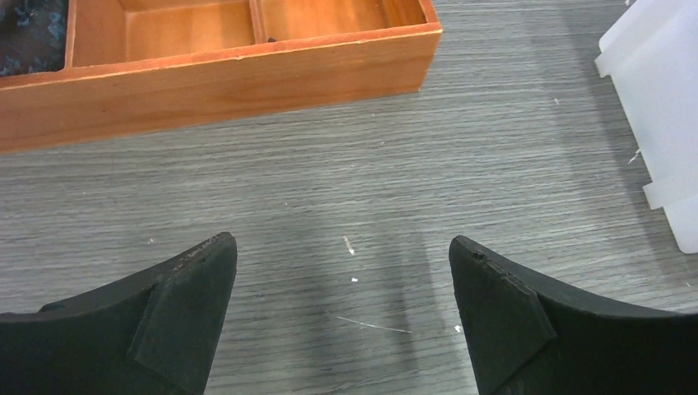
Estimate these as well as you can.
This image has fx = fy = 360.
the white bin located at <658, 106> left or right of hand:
right
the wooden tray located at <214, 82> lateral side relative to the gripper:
left
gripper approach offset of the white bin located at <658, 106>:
7.8 cm
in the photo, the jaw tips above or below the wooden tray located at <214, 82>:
below
